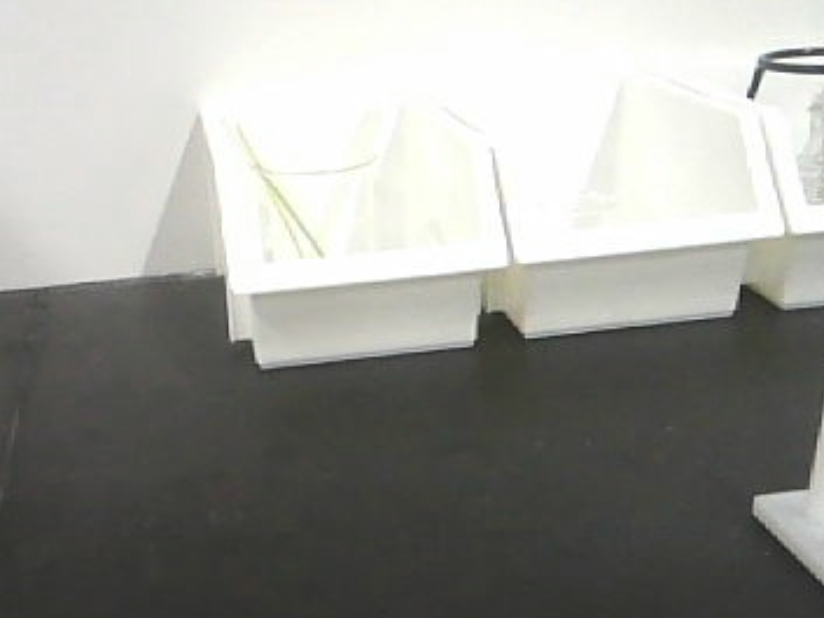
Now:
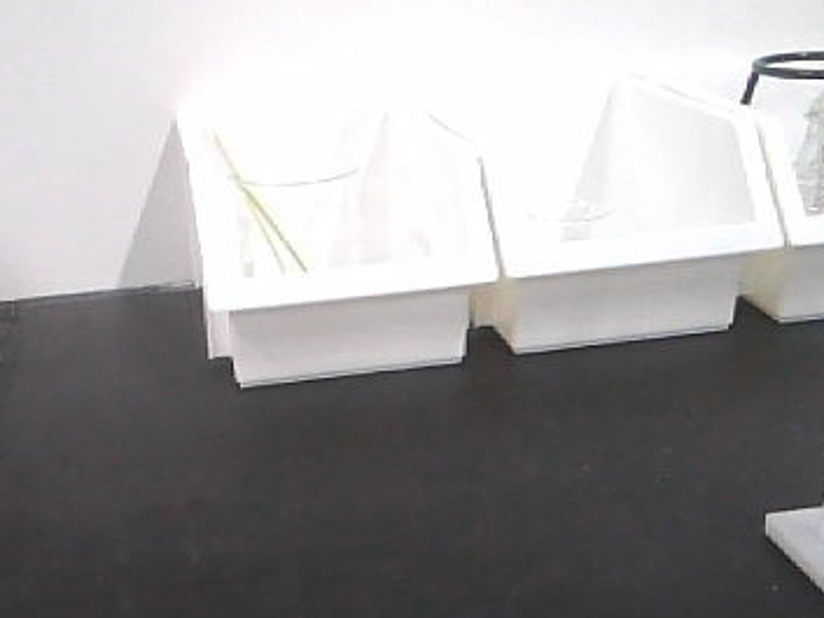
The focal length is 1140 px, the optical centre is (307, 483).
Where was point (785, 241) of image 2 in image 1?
[786, 230]
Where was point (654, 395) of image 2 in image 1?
[657, 378]
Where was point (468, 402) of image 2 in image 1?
[479, 384]
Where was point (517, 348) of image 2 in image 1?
[527, 333]
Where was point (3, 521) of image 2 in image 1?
[36, 492]
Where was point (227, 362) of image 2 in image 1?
[248, 345]
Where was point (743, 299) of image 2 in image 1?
[746, 286]
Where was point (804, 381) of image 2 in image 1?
[803, 365]
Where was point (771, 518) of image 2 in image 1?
[759, 501]
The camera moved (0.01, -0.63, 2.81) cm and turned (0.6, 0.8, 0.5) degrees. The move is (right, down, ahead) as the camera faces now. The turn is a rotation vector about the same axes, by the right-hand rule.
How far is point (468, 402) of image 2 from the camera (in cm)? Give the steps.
Same point in image 1: (479, 384)
Lens distortion: small
Corrected for the turn = (479, 384) rotated by (-0.6, -0.8, -0.5) degrees = (462, 395)
Parallax in y = 395 − 402 = -7 px, too small to triangulate
Estimated depth ≈ 60.0 cm
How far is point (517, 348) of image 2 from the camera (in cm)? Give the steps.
Same point in image 1: (527, 333)
Lens distortion: small
Corrected for the turn = (527, 333) rotated by (-0.6, -0.8, -0.5) degrees = (509, 344)
Parallax in x = 509 − 517 = -8 px, too small to triangulate
Estimated depth ≈ 65.4 cm
